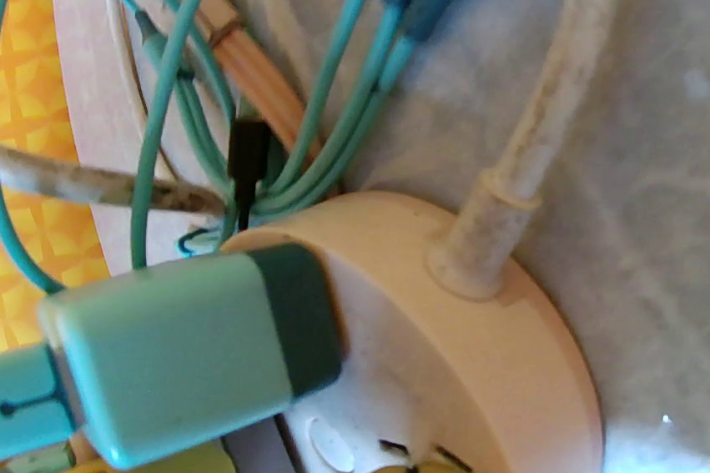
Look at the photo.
The mint-green plug at (x=195, y=344) is located 44 millimeters from the end effector's fingertips.
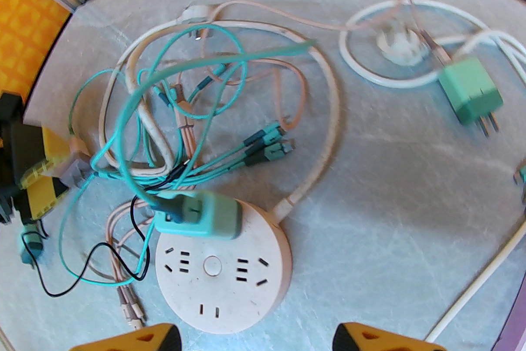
The teal plug at (x=198, y=215) is located 82 millimeters from the end effector's fingertips.
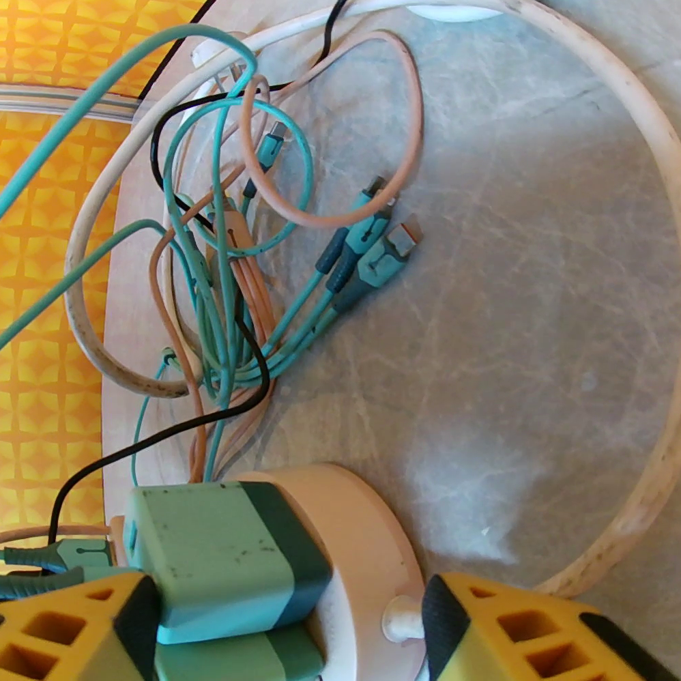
The socket at (x=349, y=522) is located 34 millimeters from the end effector's fingertips.
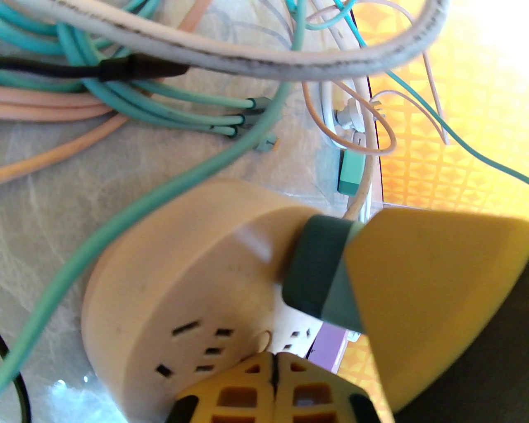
The round socket is located 54 millimeters from the end effector's fingertips.
